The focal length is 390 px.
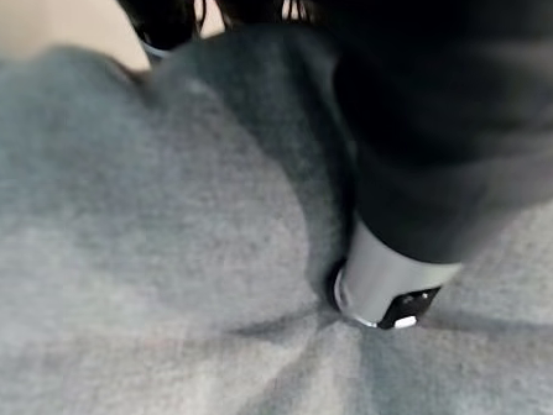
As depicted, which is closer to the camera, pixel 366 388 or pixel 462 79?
pixel 462 79

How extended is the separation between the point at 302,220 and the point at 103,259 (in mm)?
44

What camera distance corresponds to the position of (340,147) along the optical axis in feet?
0.298

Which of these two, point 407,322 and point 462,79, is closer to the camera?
point 462,79

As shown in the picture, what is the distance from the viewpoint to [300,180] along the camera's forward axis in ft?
0.295

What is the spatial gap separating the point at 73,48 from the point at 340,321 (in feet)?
0.292

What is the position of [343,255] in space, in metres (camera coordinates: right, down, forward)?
(0.017, 0.012, 0.095)

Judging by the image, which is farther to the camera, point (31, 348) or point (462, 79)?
point (31, 348)

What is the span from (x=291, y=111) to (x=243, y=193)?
0.068ft

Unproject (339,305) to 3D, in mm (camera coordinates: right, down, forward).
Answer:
(16, 25, 96)

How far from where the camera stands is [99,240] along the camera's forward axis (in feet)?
0.283

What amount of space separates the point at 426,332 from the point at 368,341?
0.016 m

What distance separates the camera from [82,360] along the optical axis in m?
0.085

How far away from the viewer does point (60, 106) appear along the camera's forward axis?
0.088m

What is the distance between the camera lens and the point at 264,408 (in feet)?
0.295

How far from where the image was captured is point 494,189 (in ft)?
0.207

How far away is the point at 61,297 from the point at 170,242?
1.00 inches

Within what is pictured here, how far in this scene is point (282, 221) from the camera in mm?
90

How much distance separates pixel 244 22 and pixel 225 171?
0.035 metres

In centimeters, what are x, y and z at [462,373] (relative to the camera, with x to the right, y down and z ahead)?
(4.7, 4.2, 9.0)

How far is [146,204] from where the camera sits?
0.087 meters
